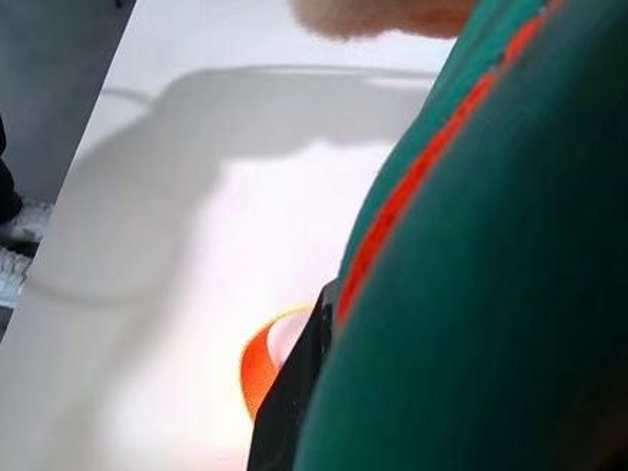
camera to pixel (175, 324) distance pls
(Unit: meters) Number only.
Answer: 0.245
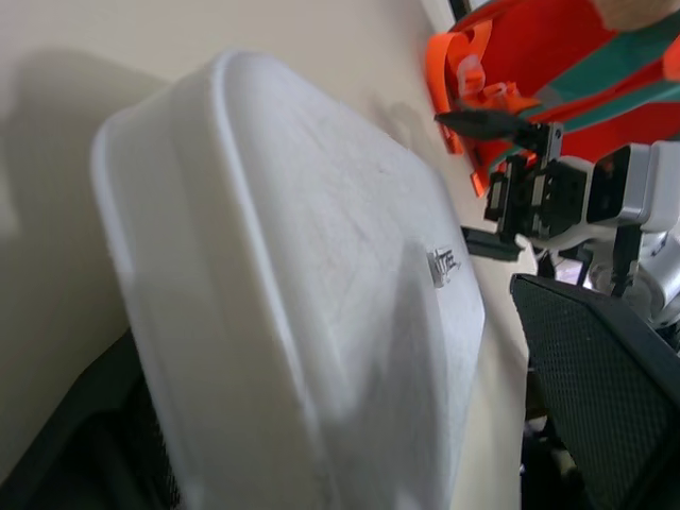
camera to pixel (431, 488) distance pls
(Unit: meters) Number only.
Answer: 0.081
